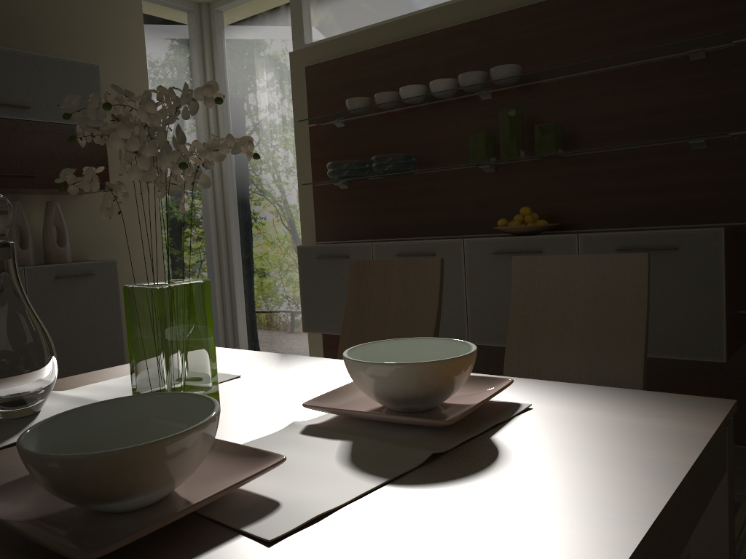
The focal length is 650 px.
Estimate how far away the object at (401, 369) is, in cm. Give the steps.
Edges: (343, 357), (476, 357)
Actual size ~ 23.2 cm
Size in the image = 476 - 343 = 133 px
Depth = focal length * actual size / size in the image = 650 * 23.2 / 133 = 113.4 cm
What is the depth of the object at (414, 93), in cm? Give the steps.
Edges: (400, 95), (427, 88)
Actual size ~ 16.5 cm
Size in the image = sqrt((427 - 400)**2 + (95 - 88)**2) = 28 px
Depth = focal length * actual size / size in the image = 650 * 16.5 / 28 = 383.0 cm
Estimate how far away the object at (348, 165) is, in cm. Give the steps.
Edges: (327, 164), (370, 164)
Actual size ~ 27.4 cm
Size in the image = 370 - 327 = 43 px
Depth = focal length * actual size / size in the image = 650 * 27.4 / 43 = 414.2 cm
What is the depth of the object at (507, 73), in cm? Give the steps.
Edges: (490, 74), (521, 68)
Actual size ~ 16.6 cm
Size in the image = sqrt((521 - 490)**2 + (74 - 68)**2) = 32 px
Depth = focal length * actual size / size in the image = 650 * 16.6 / 32 = 337.2 cm
